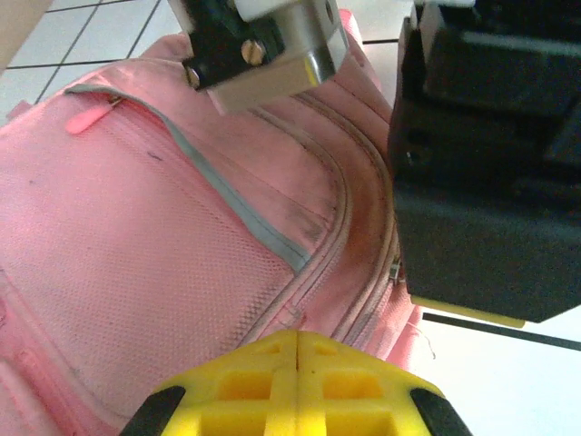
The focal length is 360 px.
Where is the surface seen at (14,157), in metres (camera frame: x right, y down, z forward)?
(-0.166, -0.038, 0.214)

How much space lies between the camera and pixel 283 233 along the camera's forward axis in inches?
6.08

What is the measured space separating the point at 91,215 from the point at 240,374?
5.89 inches

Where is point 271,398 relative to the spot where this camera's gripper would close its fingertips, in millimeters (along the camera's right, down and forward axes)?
(-4, -3, -32)

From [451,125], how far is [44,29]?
563 mm

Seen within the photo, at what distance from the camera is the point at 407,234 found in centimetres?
8.9

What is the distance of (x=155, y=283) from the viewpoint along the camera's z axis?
15.7 centimetres

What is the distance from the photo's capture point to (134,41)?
0.380 m

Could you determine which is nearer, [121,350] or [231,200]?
[121,350]

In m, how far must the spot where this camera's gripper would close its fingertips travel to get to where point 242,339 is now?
0.047

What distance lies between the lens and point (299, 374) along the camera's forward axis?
0.229ft

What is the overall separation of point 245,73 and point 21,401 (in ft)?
0.500

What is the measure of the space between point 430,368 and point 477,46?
0.522ft

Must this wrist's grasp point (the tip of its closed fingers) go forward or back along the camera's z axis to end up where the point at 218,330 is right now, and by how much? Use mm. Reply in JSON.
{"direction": "forward", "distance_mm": 46}

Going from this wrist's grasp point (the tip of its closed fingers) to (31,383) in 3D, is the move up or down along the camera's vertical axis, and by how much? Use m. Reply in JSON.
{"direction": "down", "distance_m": 0.033}

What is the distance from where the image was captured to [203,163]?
184mm

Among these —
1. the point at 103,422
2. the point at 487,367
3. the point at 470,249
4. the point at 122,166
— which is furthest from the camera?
the point at 122,166

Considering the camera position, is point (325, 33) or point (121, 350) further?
point (121, 350)

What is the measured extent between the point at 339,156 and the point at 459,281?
92mm

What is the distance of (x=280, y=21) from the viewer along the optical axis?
87 millimetres

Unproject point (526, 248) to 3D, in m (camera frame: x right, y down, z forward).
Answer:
(0.055, 0.007, 0.082)

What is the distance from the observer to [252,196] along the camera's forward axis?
169 millimetres

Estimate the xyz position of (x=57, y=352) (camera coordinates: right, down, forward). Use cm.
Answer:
(-9.7, 5.6, 14.9)

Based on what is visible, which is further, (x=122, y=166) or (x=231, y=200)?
(x=122, y=166)

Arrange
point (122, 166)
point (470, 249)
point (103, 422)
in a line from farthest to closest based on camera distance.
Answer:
point (122, 166), point (103, 422), point (470, 249)

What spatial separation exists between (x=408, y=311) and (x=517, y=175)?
83 mm

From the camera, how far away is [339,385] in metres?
0.073
